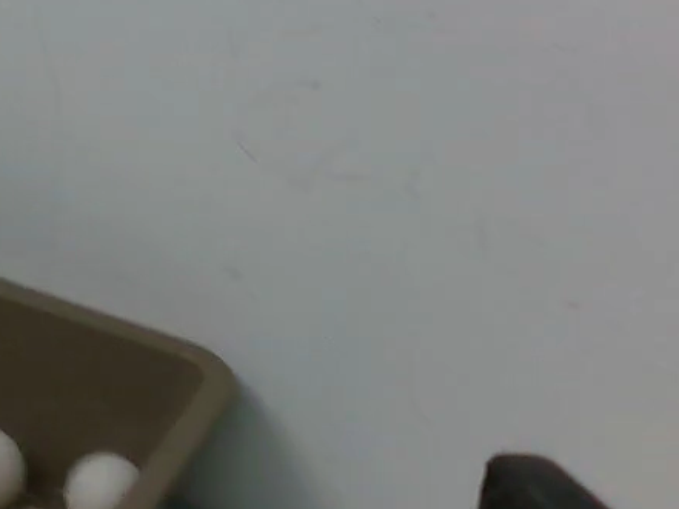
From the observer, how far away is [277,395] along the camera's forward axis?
664 millimetres

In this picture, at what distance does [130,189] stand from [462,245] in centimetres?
15.8

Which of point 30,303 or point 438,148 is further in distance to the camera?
point 30,303

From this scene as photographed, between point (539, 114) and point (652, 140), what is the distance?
4.5 cm

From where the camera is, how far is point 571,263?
0.602 m

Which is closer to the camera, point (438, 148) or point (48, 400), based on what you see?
point (438, 148)

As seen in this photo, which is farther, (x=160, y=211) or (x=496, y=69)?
(x=160, y=211)

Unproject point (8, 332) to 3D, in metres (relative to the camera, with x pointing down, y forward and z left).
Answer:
(0.039, 0.670, 0.161)

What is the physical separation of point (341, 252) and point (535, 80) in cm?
11.7

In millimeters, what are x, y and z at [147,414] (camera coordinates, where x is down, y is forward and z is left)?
(76, 660, 91)

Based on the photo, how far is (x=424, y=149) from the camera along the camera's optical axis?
603 millimetres

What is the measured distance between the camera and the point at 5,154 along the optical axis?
2.178ft

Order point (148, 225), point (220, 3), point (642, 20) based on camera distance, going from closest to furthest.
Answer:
point (642, 20) → point (220, 3) → point (148, 225)

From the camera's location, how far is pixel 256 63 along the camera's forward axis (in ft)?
2.005

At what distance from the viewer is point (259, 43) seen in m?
0.608

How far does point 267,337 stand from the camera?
656 millimetres

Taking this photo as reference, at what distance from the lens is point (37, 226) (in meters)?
0.672

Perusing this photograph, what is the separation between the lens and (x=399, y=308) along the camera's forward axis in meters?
0.633

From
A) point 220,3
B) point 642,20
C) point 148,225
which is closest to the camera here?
point 642,20

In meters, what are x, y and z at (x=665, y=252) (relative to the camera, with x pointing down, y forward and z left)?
(-0.001, 0.590, -0.132)

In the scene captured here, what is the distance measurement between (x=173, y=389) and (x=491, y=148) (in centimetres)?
18.7

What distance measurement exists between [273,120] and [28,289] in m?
0.152

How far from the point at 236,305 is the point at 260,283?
0.058 feet
